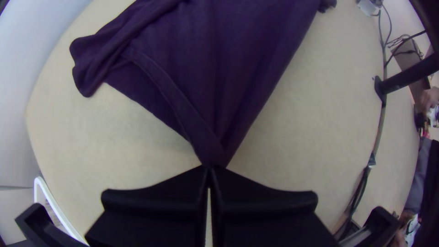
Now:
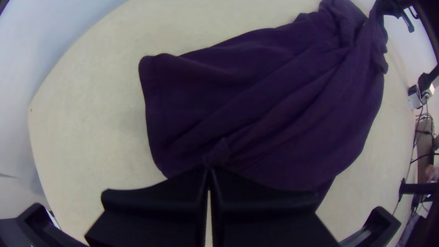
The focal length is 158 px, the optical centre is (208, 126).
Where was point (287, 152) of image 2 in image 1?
[144, 55]
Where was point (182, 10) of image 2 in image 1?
[100, 13]
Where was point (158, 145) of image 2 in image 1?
[81, 82]
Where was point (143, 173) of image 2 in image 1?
[78, 104]
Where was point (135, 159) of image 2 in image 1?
[75, 99]
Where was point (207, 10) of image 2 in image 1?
[113, 6]
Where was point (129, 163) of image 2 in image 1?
[73, 103]
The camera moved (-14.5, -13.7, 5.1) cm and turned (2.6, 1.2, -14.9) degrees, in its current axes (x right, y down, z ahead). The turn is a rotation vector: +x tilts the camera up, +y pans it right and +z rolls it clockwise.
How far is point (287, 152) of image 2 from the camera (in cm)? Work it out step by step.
In image 1: (144, 55)
Lens distortion: too large to triangulate
Estimated depth ≈ 14.4 cm
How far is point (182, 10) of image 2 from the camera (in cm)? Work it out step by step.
In image 1: (100, 13)
Lens distortion: too large to triangulate
Estimated depth ≈ 19.5 cm
